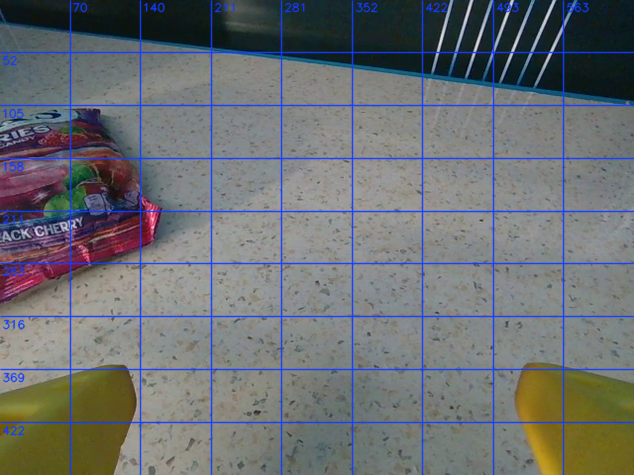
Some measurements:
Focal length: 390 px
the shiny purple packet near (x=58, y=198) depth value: 19cm
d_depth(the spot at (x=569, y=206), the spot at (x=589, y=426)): 19cm
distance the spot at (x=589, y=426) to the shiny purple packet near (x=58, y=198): 22cm
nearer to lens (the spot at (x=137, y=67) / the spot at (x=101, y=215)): The spot at (x=101, y=215)
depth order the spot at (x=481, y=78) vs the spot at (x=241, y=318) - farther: The spot at (x=481, y=78)
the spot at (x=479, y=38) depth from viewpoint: 38cm
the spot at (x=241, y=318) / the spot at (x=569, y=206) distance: 23cm
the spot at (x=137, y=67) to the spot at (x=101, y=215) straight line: 24cm
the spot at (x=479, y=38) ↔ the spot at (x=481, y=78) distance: 4cm
